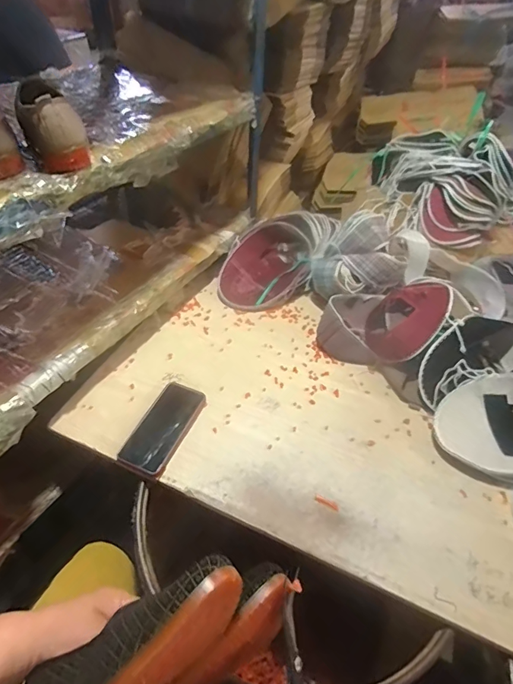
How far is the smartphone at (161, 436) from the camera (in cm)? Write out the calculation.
Edge pixels: (188, 388), (135, 472)
True span parallel to the image plane ≈ 16.5 cm
Apparent span = √((188 - 135)² + (472 - 388)²) = 99 px
Focal length ≈ 410 px
Depth = focal length × true span / apparent span = 410 × 16.5 / 99 = 68.3 cm
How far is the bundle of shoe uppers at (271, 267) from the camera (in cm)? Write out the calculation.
Edge pixels: (300, 211), (242, 311)
True span parallel to the image plane ≈ 26.2 cm
Apparent span = √((300 - 242)² + (311 - 211)²) = 116 px
Depth = focal length × true span / apparent span = 410 × 26.2 / 116 = 92.6 cm
